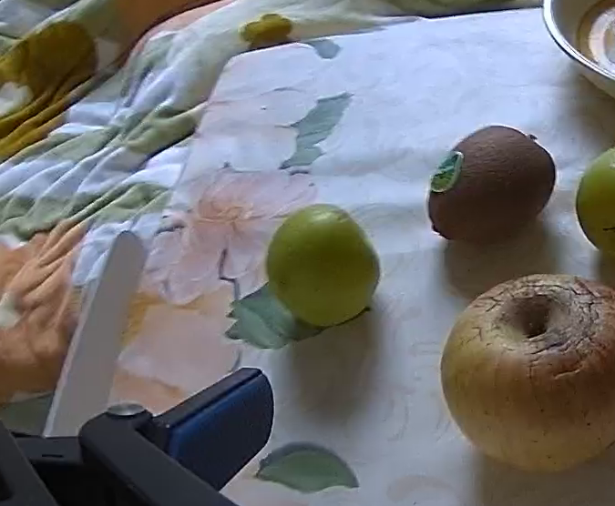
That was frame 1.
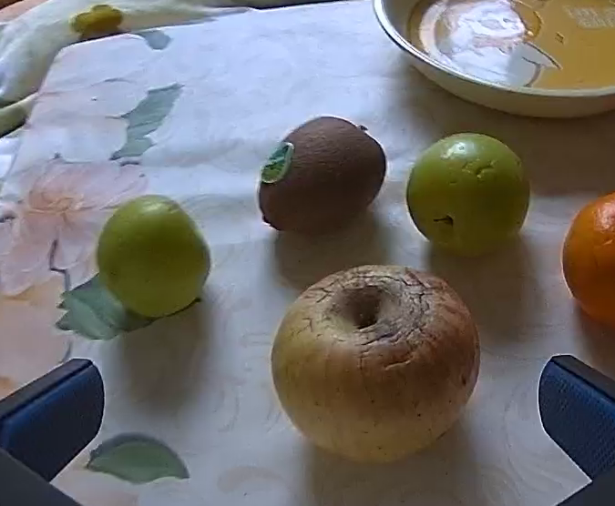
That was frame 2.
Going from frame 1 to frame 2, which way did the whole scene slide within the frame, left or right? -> Left.
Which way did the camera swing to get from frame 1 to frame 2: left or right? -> Right.
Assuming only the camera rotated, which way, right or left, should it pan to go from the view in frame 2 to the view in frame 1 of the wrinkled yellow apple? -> Left.
